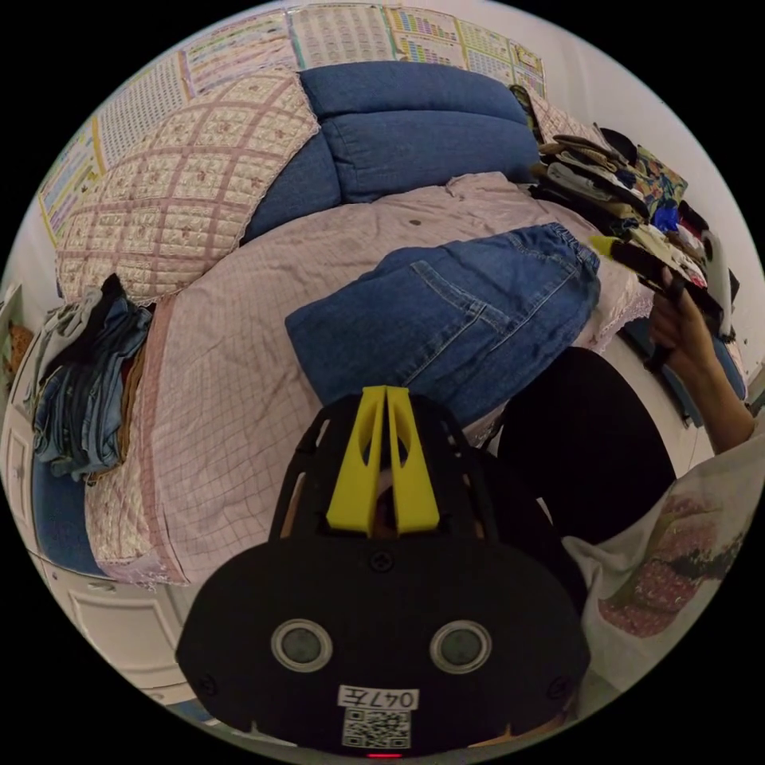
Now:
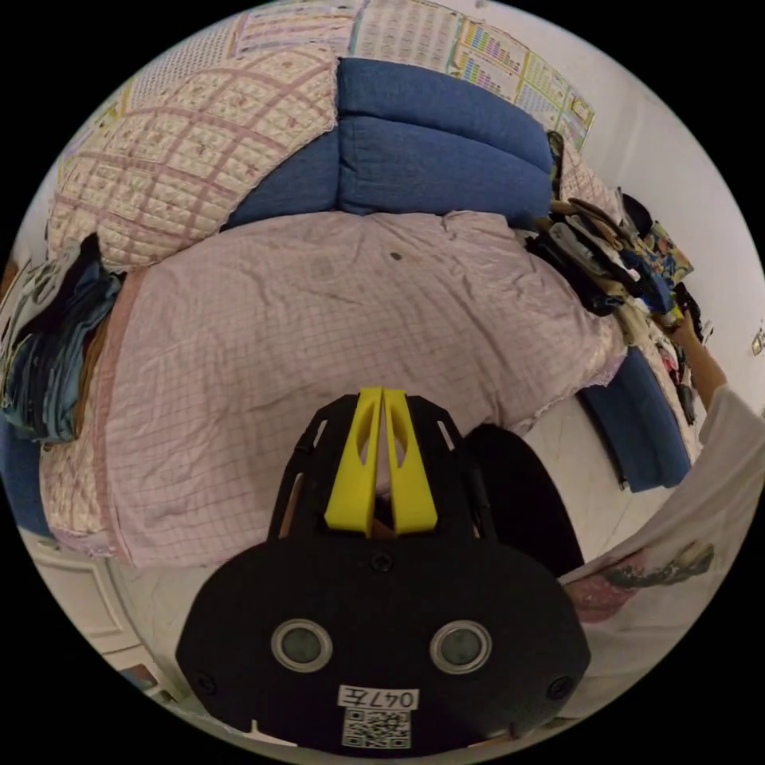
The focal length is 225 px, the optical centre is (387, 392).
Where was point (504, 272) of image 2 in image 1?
[520, 217]
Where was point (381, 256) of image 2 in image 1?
[401, 225]
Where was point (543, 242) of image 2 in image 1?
[546, 187]
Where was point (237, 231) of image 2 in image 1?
[256, 241]
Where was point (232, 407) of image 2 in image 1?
[290, 373]
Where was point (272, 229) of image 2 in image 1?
[290, 230]
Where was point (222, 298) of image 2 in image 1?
[259, 291]
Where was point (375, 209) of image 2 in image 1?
[380, 193]
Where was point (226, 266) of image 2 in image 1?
[255, 268]
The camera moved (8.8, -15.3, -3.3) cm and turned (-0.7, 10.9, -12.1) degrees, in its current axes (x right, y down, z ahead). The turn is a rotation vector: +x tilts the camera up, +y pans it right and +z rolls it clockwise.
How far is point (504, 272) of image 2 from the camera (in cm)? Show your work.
Same point in image 1: (520, 217)
Lens distortion: too large to triangulate
Depth by eye: about 105.3 cm
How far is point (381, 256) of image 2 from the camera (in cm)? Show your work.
Same point in image 1: (401, 225)
Lens distortion: too large to triangulate
Depth by eye: about 90.8 cm
